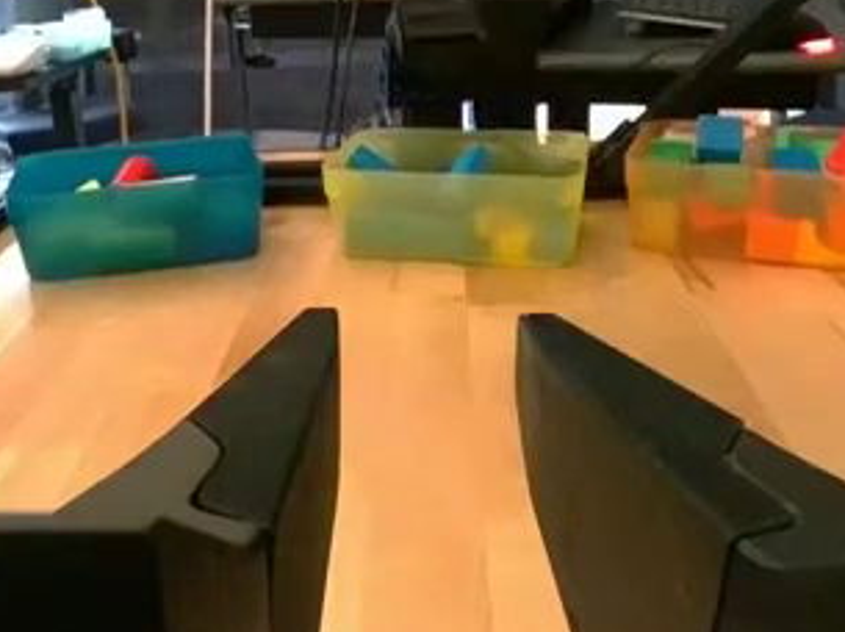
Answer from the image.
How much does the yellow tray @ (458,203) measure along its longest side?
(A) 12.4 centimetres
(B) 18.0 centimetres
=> B
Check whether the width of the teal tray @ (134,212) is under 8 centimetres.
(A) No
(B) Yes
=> A
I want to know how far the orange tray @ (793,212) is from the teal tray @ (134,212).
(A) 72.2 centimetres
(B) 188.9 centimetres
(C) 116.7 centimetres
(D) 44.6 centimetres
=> D
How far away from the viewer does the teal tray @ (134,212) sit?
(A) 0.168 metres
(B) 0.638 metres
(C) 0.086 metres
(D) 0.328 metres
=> B
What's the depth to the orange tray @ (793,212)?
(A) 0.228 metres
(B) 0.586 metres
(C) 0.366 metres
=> B
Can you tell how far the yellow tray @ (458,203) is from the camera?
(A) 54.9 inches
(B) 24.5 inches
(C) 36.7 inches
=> B
